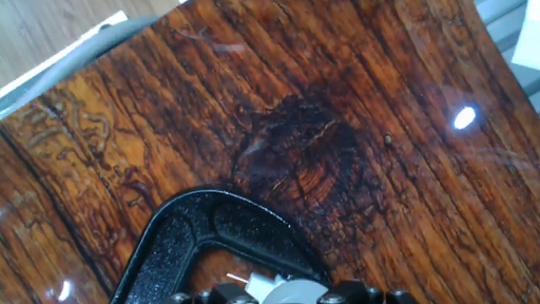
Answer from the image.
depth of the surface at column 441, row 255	359 millimeters.
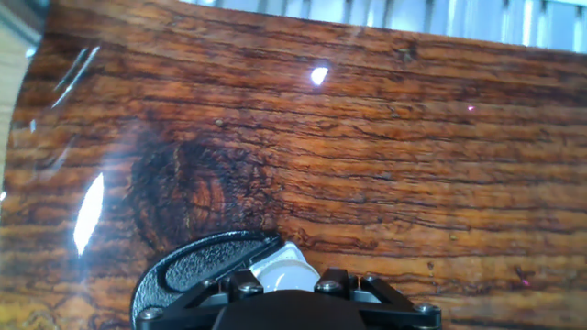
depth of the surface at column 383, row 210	377 millimeters.
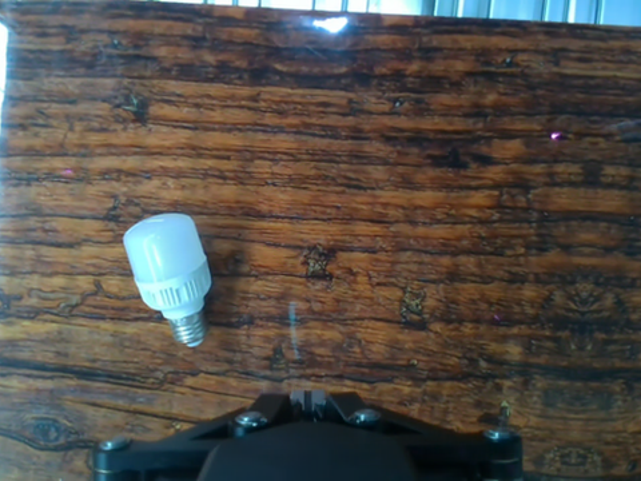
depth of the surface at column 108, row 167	445 millimeters.
